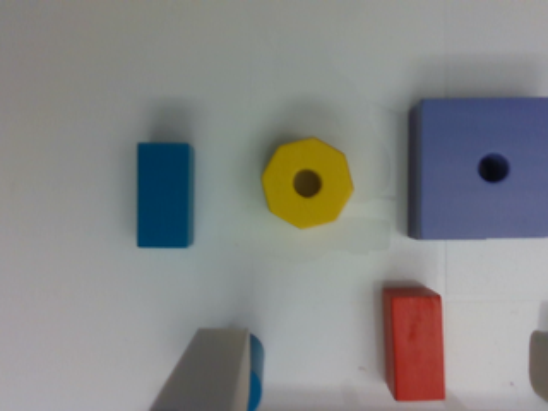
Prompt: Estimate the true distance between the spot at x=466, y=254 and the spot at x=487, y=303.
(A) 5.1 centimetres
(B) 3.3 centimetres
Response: (B)

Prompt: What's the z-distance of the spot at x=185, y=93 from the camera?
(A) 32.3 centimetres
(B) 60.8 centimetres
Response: (A)

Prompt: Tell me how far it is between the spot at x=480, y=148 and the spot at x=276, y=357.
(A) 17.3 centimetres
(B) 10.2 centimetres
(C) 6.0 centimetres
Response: (A)

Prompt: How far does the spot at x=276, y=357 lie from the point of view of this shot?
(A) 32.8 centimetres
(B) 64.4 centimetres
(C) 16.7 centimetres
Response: (A)

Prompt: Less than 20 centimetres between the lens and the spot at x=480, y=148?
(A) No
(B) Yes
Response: (A)

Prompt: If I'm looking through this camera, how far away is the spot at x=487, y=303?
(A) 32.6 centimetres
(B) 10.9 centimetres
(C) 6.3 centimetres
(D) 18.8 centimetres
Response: (A)

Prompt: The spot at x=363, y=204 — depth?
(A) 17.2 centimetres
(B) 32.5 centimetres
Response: (B)

